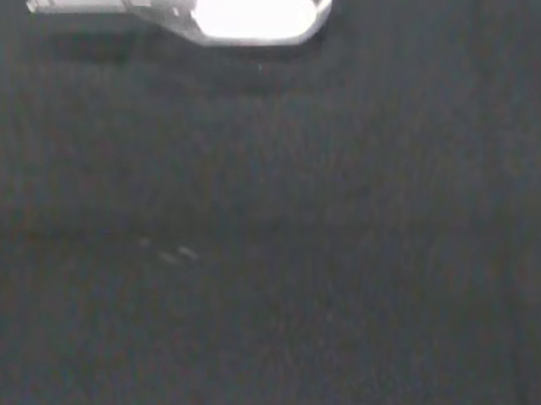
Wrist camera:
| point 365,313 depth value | 0.27 m |
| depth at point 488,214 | 0.28 m |
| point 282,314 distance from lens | 0.27 m |
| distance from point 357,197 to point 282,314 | 0.05 m |
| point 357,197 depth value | 0.29 m |
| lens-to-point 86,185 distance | 0.30 m |
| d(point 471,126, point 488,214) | 0.03 m |
